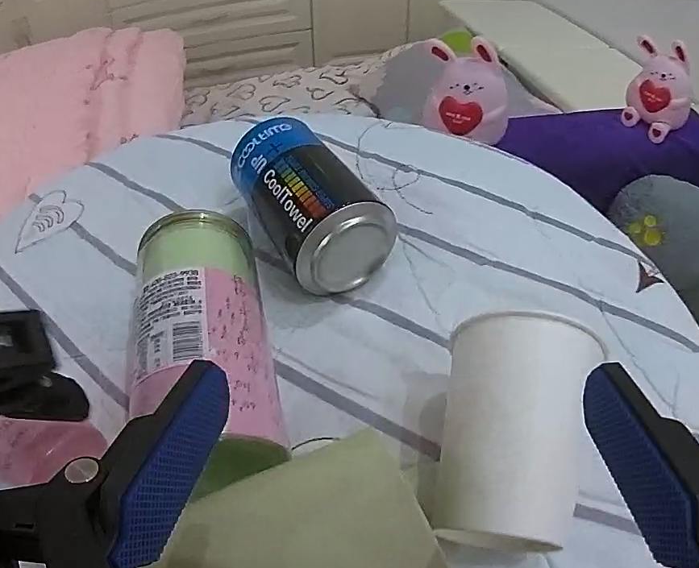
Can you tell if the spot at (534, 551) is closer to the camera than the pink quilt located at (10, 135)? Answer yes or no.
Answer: Yes
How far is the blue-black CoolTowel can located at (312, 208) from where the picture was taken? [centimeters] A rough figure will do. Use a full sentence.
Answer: Along the camera's viewing axis, the blue-black CoolTowel can located at (312, 208) is 25 centimeters out.
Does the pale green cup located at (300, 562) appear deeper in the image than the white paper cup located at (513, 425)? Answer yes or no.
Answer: No
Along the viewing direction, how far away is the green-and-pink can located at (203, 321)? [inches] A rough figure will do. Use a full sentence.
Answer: Along the camera's viewing axis, the green-and-pink can located at (203, 321) is 8 inches out.
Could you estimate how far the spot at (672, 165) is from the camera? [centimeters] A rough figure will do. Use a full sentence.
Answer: The range from the camera to the spot at (672, 165) is 65 centimeters.
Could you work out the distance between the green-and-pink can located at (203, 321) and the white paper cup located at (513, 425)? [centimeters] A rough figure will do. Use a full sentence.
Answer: The direct distance between the green-and-pink can located at (203, 321) and the white paper cup located at (513, 425) works out to 13 centimeters.
